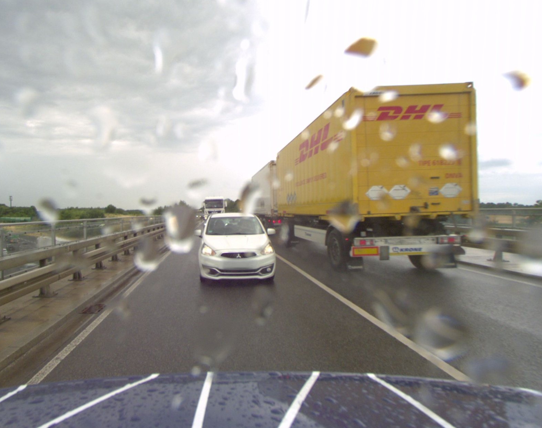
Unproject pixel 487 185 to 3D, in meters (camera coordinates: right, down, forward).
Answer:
(2.93, -0.39, 5.04)

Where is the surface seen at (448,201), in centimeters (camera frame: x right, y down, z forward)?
(235, -17, 485)

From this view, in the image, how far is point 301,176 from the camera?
10.2 m

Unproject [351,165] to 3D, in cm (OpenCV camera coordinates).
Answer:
(153, -97, 670)

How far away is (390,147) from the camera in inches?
209

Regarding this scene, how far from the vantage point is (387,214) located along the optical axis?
5476 millimetres

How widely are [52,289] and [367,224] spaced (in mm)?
5636

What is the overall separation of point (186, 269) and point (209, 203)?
2947 centimetres

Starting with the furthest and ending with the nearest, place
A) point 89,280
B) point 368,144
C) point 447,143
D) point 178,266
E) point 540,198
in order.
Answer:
point 178,266
point 89,280
point 368,144
point 540,198
point 447,143

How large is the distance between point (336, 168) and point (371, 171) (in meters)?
1.59

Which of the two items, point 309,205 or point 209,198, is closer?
point 309,205

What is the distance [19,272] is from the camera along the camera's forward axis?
13.2ft

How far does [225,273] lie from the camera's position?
5.71 meters

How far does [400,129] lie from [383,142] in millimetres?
496

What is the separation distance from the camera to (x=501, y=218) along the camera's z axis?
5.03 m

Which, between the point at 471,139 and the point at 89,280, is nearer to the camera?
the point at 471,139

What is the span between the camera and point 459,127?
4869 millimetres

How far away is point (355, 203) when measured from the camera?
6628 mm

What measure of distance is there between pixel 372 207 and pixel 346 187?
1.22m

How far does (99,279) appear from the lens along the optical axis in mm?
6820

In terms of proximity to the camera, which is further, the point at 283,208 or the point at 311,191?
the point at 283,208

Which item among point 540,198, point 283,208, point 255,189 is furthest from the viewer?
point 255,189

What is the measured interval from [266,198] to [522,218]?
1244cm
